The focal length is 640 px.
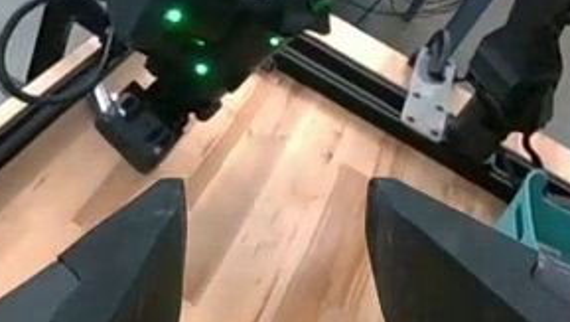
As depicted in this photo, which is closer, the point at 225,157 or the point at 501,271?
the point at 501,271

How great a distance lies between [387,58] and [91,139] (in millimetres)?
445

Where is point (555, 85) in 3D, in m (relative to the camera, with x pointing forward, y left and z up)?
(0.666, -0.271, 0.077)

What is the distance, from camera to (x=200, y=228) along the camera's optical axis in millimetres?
533

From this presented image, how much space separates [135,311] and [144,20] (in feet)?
1.160

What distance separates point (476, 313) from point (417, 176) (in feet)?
2.104

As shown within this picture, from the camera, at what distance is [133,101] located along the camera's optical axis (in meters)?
0.478

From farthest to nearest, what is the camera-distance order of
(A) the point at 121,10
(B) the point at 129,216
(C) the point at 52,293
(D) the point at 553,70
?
(D) the point at 553,70
(A) the point at 121,10
(B) the point at 129,216
(C) the point at 52,293

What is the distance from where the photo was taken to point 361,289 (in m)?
0.564

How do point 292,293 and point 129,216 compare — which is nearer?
point 129,216

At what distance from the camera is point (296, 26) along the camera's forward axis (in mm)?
448

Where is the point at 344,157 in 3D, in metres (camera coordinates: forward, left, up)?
(0.677, -0.060, 0.005)

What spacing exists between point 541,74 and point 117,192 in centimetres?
42.5

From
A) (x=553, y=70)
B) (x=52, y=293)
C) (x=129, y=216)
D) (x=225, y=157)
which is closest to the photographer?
(x=52, y=293)

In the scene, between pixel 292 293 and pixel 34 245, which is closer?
pixel 34 245

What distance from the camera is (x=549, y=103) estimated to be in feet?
2.239

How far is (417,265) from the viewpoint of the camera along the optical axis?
89 millimetres

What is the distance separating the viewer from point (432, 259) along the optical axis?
8.4 centimetres

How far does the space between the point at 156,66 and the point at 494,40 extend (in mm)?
365

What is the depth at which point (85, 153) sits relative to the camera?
1.744 feet

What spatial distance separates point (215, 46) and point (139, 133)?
0.289 feet

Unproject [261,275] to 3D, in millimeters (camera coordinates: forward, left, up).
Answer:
(528, 21, -91)

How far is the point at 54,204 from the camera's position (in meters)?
0.484
